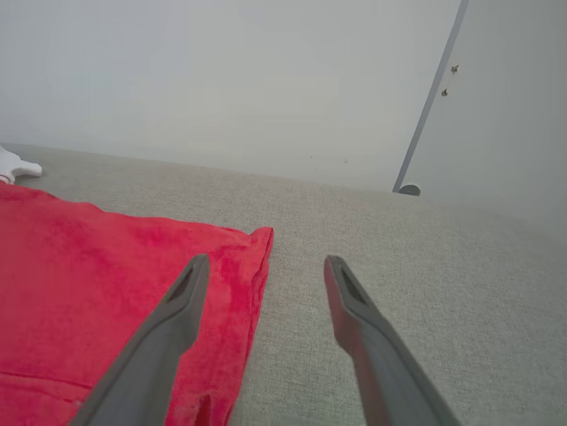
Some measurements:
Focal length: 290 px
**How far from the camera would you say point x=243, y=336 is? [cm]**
It's 17.7 cm away.

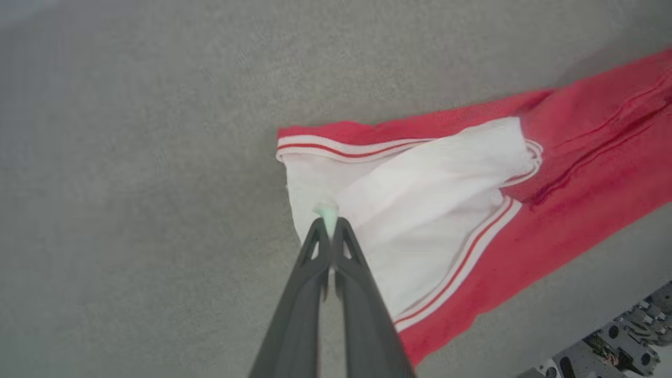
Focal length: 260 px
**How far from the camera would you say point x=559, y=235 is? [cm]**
It's 21.8 cm away.

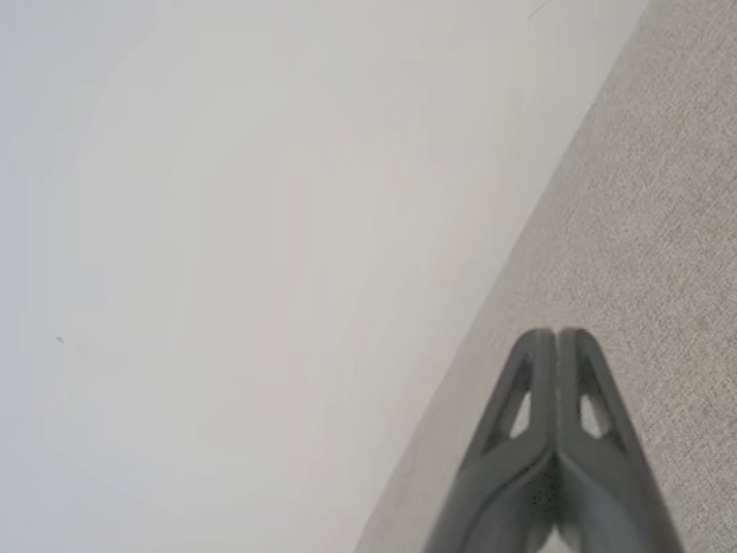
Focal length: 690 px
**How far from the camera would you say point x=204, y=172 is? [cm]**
It's 62.8 cm away.

